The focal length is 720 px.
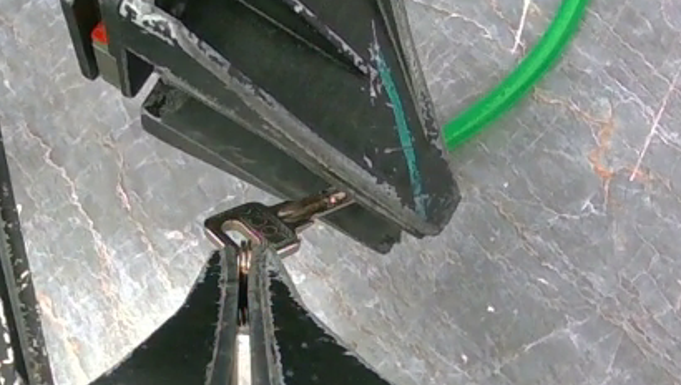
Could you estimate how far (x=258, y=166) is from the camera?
7.52 inches

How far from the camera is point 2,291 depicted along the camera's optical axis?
1.243ft

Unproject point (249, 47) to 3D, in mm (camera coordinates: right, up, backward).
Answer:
(-20, 31, -153)

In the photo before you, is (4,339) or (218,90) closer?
(218,90)

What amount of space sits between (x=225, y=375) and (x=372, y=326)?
0.27m

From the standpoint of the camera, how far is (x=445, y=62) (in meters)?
0.40

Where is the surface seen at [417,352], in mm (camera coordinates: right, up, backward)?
(35, -75, -343)

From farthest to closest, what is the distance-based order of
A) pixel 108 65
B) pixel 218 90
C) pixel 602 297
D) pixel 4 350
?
pixel 4 350
pixel 602 297
pixel 108 65
pixel 218 90

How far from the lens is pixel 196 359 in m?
0.09

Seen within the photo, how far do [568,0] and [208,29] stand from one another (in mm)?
288

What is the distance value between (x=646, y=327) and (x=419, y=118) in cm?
22.1

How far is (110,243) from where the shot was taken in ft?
1.25

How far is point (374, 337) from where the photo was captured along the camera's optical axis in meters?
0.35

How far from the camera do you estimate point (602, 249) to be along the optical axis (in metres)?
0.35

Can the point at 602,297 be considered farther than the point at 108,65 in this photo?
Yes

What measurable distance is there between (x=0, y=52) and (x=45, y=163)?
9.4 centimetres

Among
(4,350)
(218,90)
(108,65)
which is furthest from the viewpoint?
(4,350)

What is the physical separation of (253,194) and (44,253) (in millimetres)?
124

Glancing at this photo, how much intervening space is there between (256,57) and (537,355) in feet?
0.77

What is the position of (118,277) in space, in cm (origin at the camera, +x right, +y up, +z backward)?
(-12.0, -4.6, -37.5)

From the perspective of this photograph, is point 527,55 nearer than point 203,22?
No

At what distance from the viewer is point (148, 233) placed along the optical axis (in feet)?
1.25

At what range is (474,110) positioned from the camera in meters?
0.37
